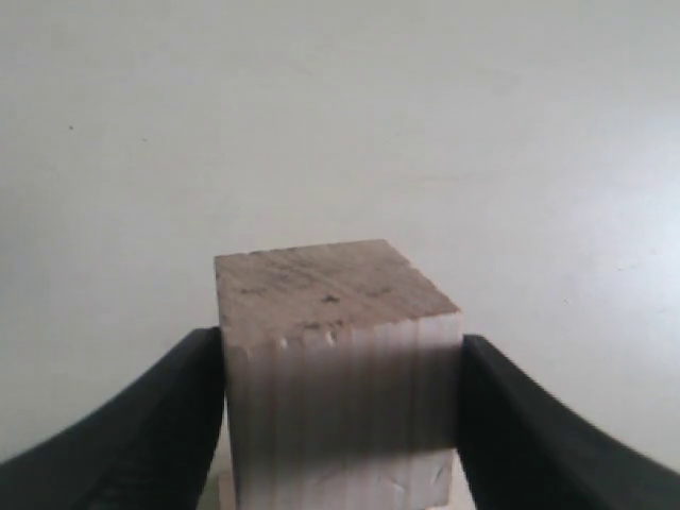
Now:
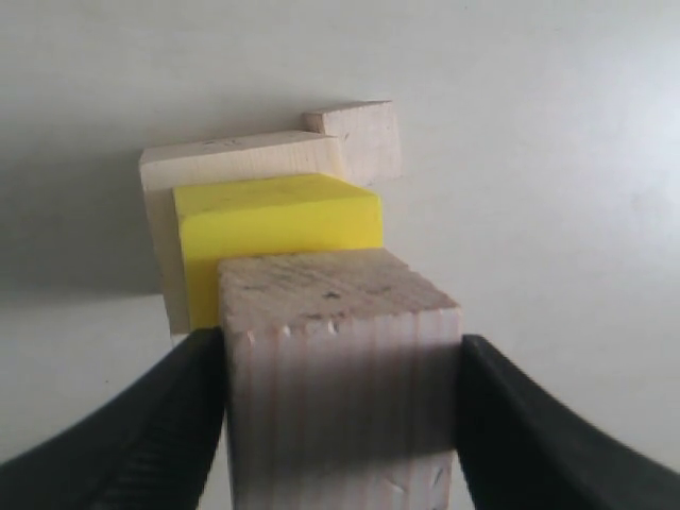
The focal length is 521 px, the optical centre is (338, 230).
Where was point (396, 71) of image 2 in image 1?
hidden
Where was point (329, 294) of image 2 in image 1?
moved
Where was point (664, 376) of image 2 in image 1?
out of view
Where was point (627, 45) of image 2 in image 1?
out of view
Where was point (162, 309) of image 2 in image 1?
out of view
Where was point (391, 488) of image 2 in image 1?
moved
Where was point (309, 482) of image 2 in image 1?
moved
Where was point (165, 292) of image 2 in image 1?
out of view
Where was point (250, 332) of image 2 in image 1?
moved
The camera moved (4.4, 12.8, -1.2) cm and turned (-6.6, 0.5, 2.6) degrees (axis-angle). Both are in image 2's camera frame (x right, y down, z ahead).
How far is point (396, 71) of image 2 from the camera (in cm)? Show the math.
Match in image 1: hidden, so can't triangulate
Estimated depth ≈ 29.7 cm
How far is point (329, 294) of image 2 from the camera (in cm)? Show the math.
Match in image 1: it moved, so can't triangulate
Estimated depth ≈ 11.4 cm
